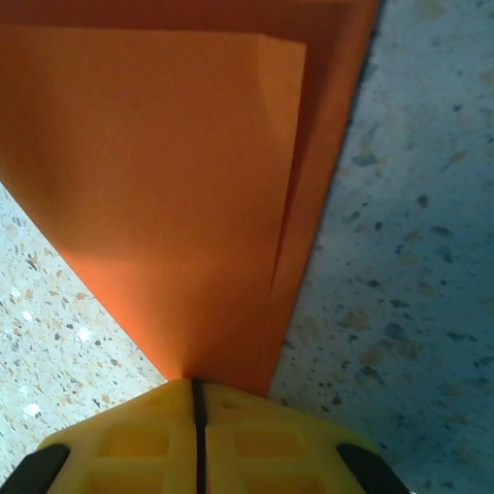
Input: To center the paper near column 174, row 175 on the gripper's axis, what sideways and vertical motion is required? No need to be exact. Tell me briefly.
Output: 0 inches left and 2 inches up, roughly.
